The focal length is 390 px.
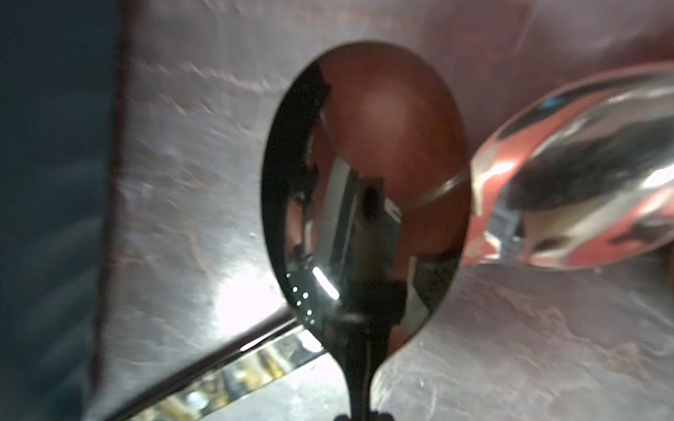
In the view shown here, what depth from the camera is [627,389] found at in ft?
0.358

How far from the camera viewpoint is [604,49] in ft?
0.302

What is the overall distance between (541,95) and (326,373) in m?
0.099

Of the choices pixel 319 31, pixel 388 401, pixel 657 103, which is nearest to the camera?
pixel 657 103

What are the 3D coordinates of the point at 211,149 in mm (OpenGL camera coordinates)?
(-36, 17, -116)

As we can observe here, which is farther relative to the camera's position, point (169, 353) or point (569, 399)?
point (169, 353)

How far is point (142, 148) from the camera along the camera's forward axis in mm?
120

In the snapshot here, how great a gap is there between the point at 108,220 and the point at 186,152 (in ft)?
0.116

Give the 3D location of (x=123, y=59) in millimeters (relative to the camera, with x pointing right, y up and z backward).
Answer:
(-60, 40, -115)

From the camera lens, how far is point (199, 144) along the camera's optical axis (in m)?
0.116

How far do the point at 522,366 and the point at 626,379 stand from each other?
3.0 centimetres

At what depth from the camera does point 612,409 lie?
111mm

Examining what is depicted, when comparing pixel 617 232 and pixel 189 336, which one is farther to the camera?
pixel 189 336

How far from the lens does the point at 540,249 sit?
0.088 m

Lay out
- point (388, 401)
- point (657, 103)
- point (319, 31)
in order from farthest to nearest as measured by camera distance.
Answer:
point (388, 401) > point (319, 31) > point (657, 103)

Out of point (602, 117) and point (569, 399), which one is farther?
point (569, 399)

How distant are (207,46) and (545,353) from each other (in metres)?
0.127

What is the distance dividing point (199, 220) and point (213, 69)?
4.1 centimetres

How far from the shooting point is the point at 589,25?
92mm

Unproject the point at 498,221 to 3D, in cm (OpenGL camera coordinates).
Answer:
(3.8, -0.2, -8.9)

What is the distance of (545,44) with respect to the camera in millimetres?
94

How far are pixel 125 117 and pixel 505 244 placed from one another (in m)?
0.111

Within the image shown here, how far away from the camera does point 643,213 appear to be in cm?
7.9
